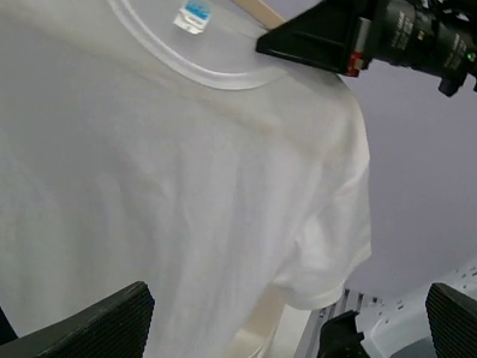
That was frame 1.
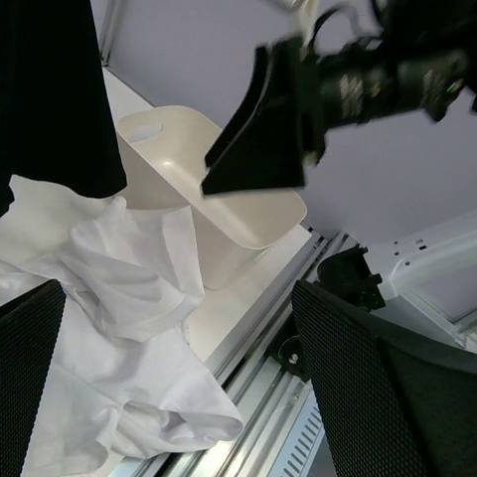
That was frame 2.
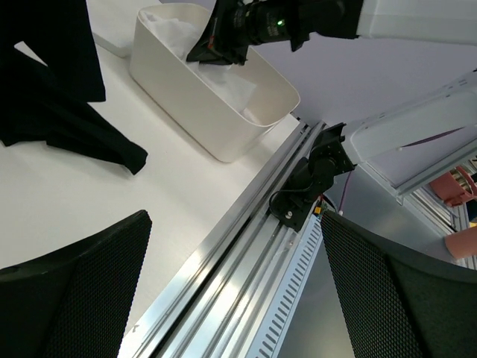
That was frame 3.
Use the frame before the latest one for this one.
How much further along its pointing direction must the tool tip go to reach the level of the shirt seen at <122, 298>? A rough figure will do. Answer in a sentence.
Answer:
The fingertips would come level with the shirt seen at <122, 298> after a forward move of 6 in.
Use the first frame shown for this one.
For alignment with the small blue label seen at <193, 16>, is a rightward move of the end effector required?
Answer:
No.
